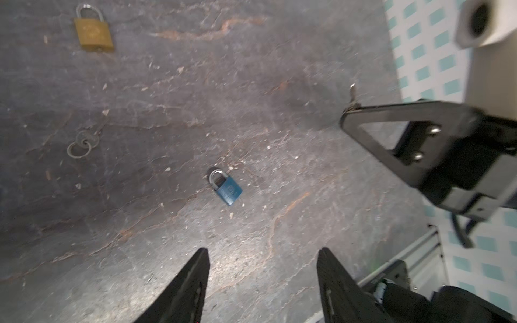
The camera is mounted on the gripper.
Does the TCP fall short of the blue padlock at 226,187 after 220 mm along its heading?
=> nope
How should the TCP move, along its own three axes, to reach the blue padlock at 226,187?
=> The TCP reaches the blue padlock at 226,187 after a tool-frame translation of 0.039 m left, 0.040 m down and 0.116 m forward.
